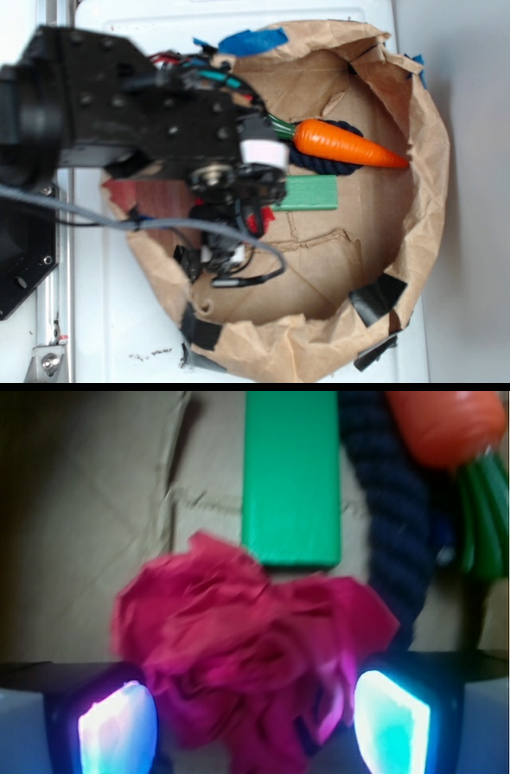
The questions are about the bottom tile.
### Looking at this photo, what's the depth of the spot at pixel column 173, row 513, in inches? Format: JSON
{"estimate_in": 3.8}

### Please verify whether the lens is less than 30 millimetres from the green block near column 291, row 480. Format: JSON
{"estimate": false}

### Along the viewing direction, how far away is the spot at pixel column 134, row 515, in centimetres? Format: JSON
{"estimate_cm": 9.6}

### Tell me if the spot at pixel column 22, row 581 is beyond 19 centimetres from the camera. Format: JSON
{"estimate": false}

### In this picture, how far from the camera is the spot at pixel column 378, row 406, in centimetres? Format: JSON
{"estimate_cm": 7.6}

